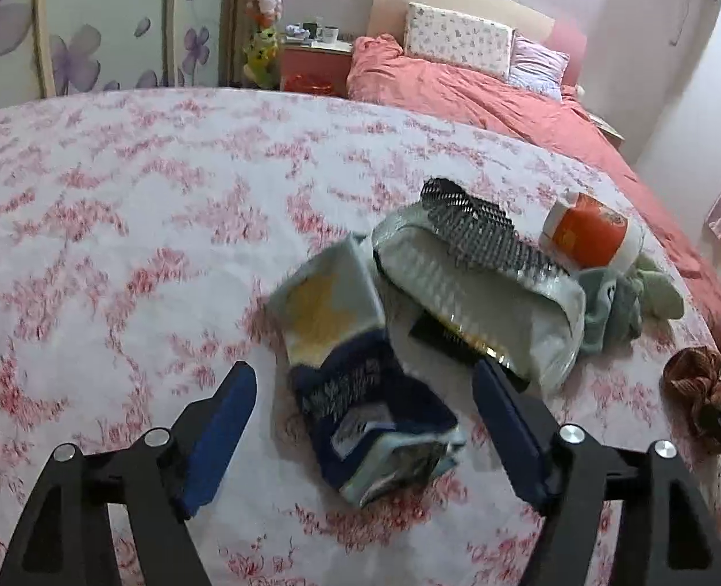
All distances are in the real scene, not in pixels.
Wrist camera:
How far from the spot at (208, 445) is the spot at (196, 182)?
Looks like 21 cm.
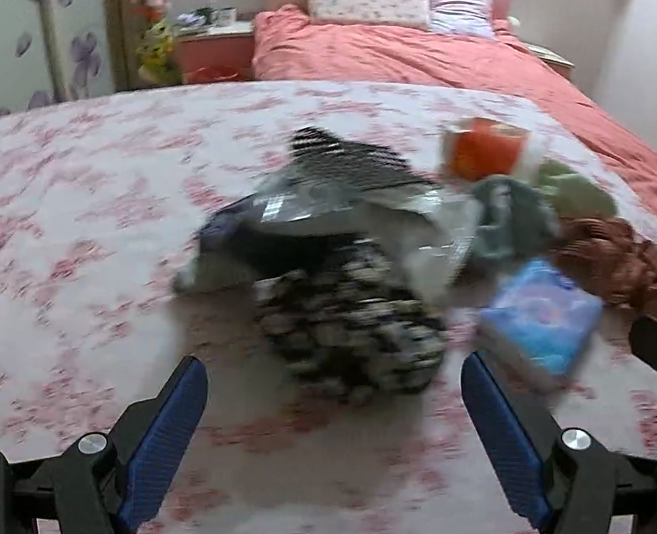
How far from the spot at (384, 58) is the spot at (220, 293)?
Looks like 152 cm.
